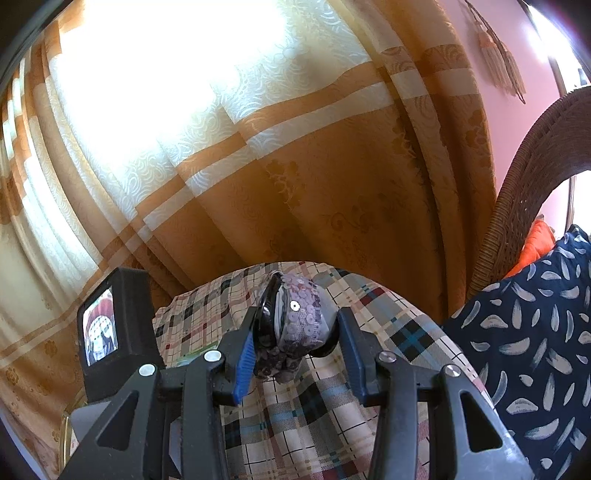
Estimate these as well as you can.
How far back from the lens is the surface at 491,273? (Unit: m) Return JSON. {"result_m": 0.193}
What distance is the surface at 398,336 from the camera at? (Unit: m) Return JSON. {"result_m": 0.136}
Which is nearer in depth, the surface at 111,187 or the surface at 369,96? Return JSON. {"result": "surface at 369,96"}
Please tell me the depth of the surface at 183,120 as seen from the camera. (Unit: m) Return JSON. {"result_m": 0.299}
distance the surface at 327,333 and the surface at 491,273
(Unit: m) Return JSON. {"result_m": 0.230}
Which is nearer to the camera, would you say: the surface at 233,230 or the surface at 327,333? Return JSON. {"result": "surface at 327,333"}
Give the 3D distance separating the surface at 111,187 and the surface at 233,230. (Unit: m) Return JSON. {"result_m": 0.340}
